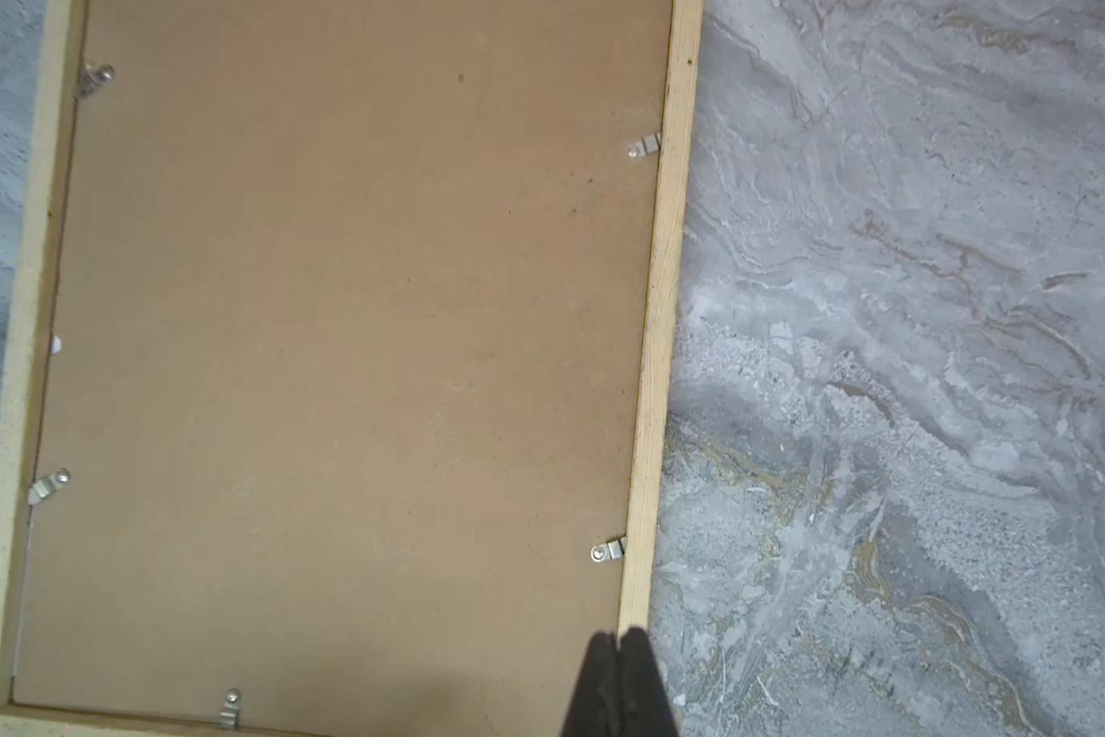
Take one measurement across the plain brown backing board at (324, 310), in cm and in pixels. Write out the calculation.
Real size ≈ 31.4 cm
Opposite edges: (60, 282), (639, 344)
Apparent size = √((639 − 60)² + (344 − 282)²) = 582 px
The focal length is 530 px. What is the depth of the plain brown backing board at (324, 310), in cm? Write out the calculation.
Depth = focal length × real size ÷ apparent size = 530 × 31.4 ÷ 582 = 28.6 cm
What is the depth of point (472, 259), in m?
0.284
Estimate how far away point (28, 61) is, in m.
0.293
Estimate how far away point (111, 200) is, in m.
0.289
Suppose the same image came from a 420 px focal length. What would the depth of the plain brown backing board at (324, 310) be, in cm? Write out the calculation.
Depth = focal length × real size ÷ apparent size = 420 × 31.4 ÷ 582 = 22.7 cm
